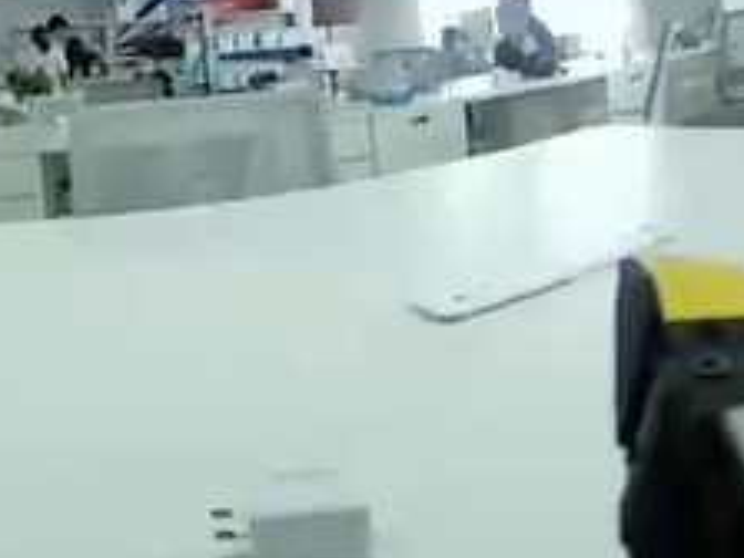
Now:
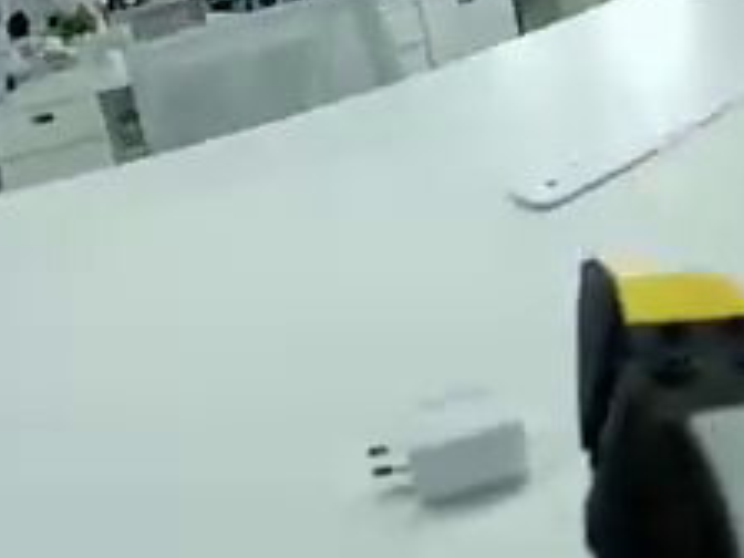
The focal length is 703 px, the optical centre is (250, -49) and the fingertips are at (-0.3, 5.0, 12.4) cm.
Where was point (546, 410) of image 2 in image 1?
[395, 502]
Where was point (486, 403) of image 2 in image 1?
[336, 484]
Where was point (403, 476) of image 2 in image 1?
[243, 543]
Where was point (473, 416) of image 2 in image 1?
[320, 495]
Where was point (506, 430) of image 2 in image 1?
[352, 513]
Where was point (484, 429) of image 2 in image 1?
[329, 509]
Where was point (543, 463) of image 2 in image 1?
[385, 553]
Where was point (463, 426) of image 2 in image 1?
[309, 503]
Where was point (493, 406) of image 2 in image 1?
[342, 488]
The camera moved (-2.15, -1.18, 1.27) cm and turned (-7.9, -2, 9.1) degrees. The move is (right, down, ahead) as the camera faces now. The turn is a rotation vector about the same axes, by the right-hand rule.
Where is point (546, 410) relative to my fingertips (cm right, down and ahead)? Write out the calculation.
Match in image 1: (395, 502)
Lens distortion: too large to triangulate
Depth ≈ 25.1 cm
Right of the camera ≈ 13.6 cm
Down from the camera ≈ 21.1 cm
From the fingertips = (right, down, depth) - fingertips = (13.6, 21.1, 25.1) - (-0.3, 5.0, 12.4) = (13.9, 16.1, 12.7) cm
Between the fingers? no
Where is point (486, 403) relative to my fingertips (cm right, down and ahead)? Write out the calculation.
Match in image 1: (336, 484)
Lens distortion: too large to triangulate
Depth ≈ 23.1 cm
Right of the camera ≈ 9.6 cm
Down from the camera ≈ 18.4 cm
From the fingertips = (right, down, depth) - fingertips = (9.6, 18.4, 23.1) - (-0.3, 5.0, 12.4) = (9.9, 13.4, 10.7) cm
Between the fingers? no
